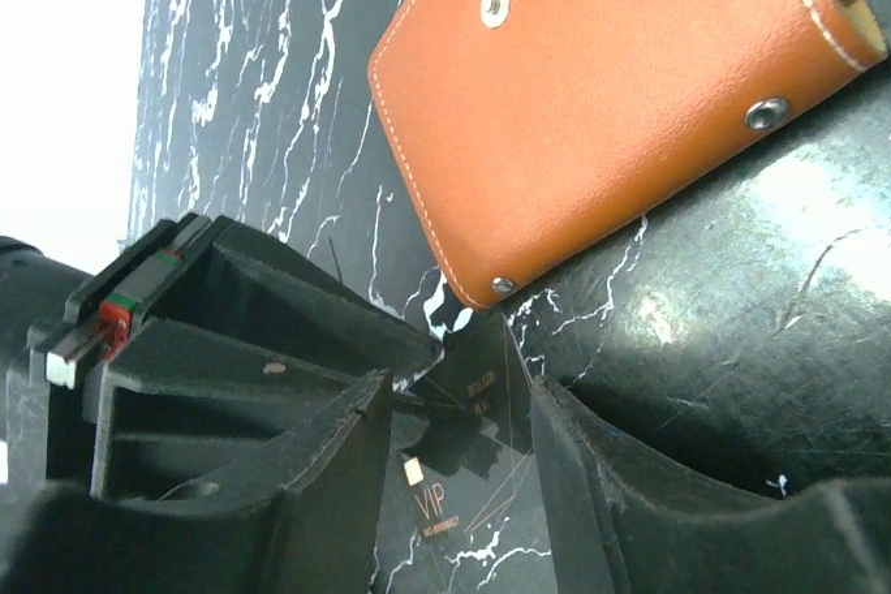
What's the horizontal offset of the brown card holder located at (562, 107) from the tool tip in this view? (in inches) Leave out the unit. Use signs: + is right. 0.8
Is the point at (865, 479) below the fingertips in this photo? yes
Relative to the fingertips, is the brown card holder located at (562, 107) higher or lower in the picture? higher
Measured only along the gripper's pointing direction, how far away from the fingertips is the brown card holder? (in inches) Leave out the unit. 1.0
